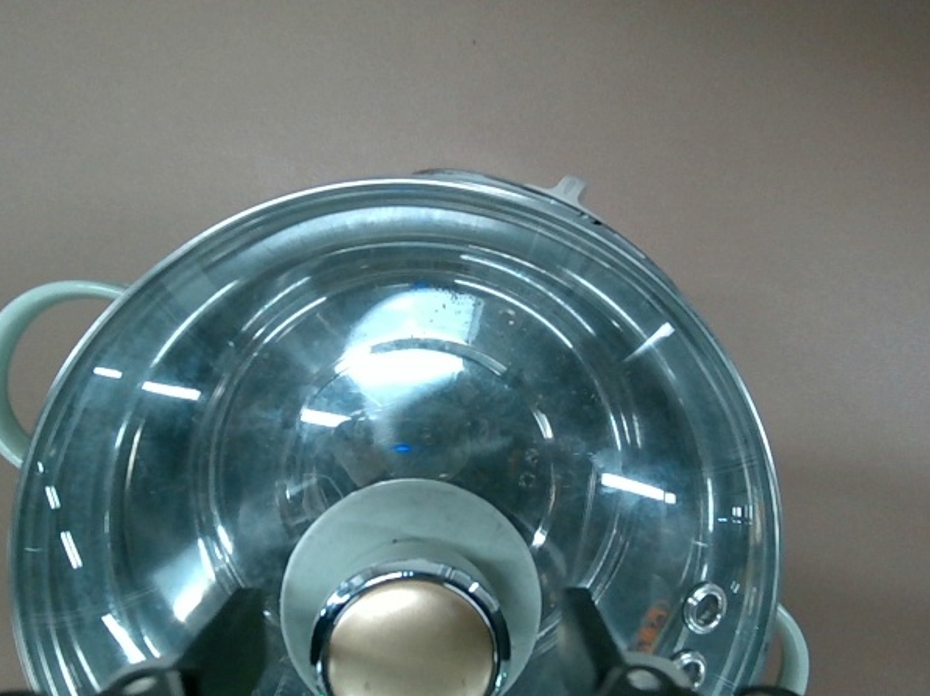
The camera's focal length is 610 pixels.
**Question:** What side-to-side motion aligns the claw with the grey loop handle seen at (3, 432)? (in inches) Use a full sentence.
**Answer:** I need to move sideways to line up with the grey loop handle seen at (3, 432), and the move is 5.6 in to the left.

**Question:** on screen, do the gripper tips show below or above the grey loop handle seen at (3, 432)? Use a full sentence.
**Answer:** The gripper tips appear below the grey loop handle seen at (3, 432) in the image.

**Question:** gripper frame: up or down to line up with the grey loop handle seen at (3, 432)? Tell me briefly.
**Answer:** Move the gripper up.

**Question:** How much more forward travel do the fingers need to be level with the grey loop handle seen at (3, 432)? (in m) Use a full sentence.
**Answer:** Along where the gripper points, the separation between its tips and the grey loop handle seen at (3, 432) is 0.043 m.

